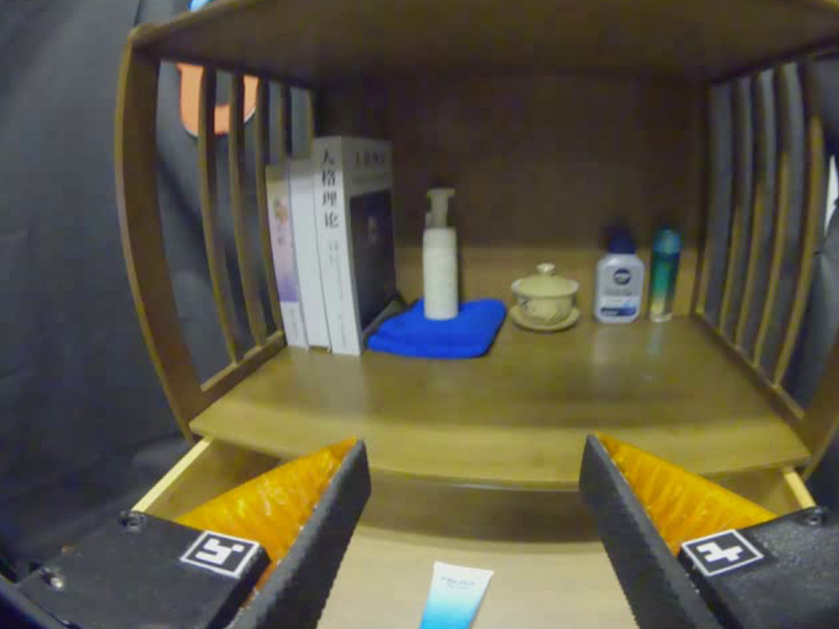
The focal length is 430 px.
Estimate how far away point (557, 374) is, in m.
0.419
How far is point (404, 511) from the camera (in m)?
0.355
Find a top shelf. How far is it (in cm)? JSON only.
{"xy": [510, 8], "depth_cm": 26.9}
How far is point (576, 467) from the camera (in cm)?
27.4
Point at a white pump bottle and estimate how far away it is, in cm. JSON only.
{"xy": [440, 258], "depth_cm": 53.9}
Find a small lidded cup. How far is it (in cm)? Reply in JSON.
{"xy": [545, 297], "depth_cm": 49.9}
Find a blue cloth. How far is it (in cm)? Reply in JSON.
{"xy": [439, 329], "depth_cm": 50.1}
